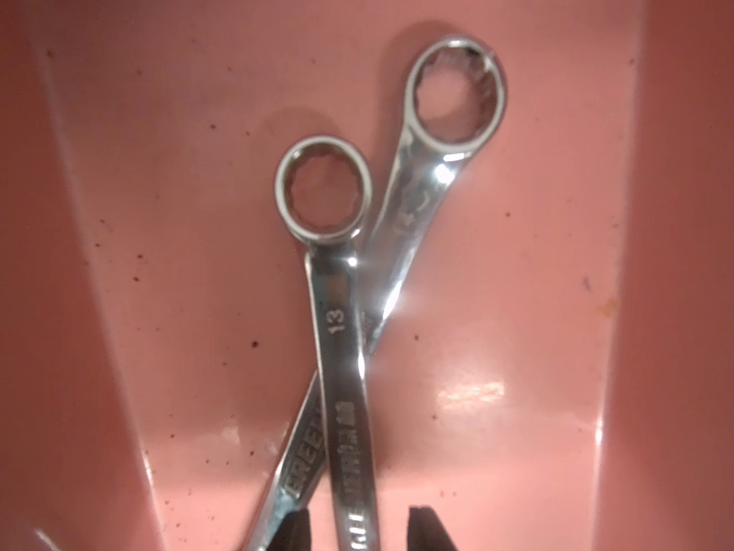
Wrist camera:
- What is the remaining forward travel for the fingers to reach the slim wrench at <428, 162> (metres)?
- 0.031 m
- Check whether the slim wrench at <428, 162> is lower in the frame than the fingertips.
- no
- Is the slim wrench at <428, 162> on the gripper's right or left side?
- right
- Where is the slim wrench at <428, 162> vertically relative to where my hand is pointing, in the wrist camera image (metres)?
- up: 0.075 m
